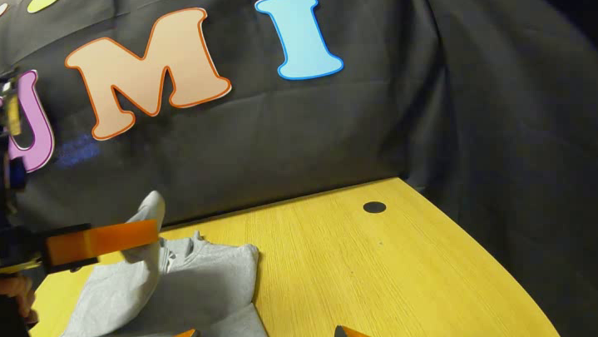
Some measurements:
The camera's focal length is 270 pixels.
<question>camera to the surface at (109,86) distance pls
Answer in m.</question>
<answer>roughly 0.539 meters</answer>
<question>Who's closer to the camera, the surface at (478,121) or the surface at (226,243)?</question>
<answer>the surface at (226,243)</answer>
<question>closest to cam between the surface at (355,166) and the surface at (127,132)?</question>
<answer>the surface at (127,132)</answer>
<question>So how far away from us is the surface at (349,131) in this picture? Answer in m.</question>
<answer>roughly 0.727 meters</answer>
<question>Estimate how far from the lens the surface at (358,112) is. Answer in m.</question>
<answer>roughly 0.723 meters</answer>
<question>how far between the surface at (349,131) and the surface at (226,243)
Answer in m.</question>
<answer>roughly 0.463 meters</answer>
<question>What is the distance between the surface at (355,166) and the surface at (109,86), measured point to point? Answer in m.</question>
<answer>roughly 0.716 meters</answer>
